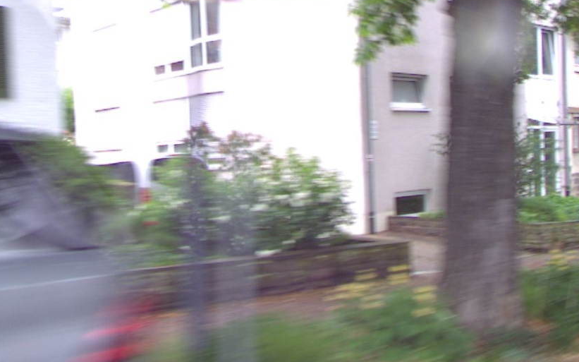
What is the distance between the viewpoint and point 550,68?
2281cm

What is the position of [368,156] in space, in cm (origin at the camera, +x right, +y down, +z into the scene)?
(171, -53, 1585)

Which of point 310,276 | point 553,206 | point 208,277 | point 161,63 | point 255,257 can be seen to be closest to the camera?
point 208,277

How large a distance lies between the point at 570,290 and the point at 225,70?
13602 millimetres

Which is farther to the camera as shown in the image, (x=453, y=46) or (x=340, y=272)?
(x=340, y=272)

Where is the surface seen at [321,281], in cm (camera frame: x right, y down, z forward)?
(40, 127, 930)

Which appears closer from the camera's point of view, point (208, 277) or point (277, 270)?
point (208, 277)

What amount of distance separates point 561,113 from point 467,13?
18.4m

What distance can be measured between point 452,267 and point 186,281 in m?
3.07

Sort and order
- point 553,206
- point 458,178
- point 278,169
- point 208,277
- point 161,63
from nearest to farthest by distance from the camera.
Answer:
point 458,178 < point 208,277 < point 278,169 < point 553,206 < point 161,63

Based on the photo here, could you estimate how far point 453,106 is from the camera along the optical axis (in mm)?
5857

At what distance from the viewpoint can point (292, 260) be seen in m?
8.90

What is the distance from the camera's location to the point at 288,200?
29.5ft

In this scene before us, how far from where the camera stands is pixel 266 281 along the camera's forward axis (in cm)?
851

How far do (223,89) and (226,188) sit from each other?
900 cm

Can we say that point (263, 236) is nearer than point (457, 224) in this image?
No

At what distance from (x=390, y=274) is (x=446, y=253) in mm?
4511

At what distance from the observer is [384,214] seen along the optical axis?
640 inches

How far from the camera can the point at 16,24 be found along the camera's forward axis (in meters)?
9.91

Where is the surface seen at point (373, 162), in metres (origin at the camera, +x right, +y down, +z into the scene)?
(1.80, -0.39, 15.77)

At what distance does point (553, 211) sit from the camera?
15.1 m

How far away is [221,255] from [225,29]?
36.9 feet

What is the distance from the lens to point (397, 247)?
1056cm
